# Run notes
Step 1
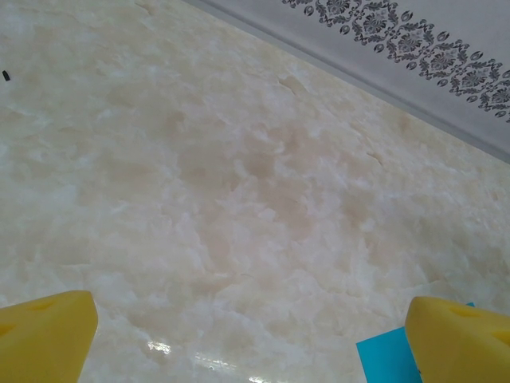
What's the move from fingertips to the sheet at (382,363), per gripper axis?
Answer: right by 13.9 cm, down by 23.3 cm, forward by 14.9 cm
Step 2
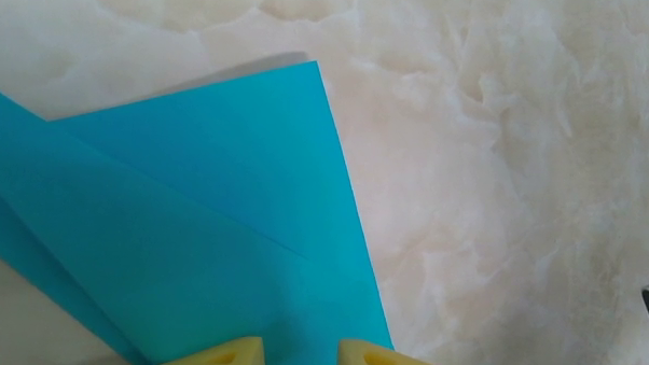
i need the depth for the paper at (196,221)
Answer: 8.5 cm
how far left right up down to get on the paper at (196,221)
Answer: left by 2.1 cm, up by 3.1 cm
